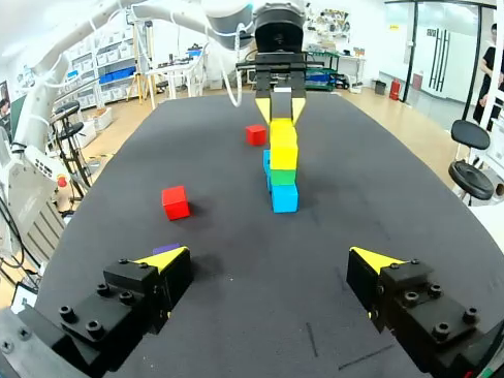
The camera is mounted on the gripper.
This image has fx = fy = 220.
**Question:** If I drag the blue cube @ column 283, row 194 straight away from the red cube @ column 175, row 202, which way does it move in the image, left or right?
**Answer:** Right.

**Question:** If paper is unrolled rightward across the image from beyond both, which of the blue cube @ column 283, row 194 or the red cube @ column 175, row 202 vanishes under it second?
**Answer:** The blue cube.

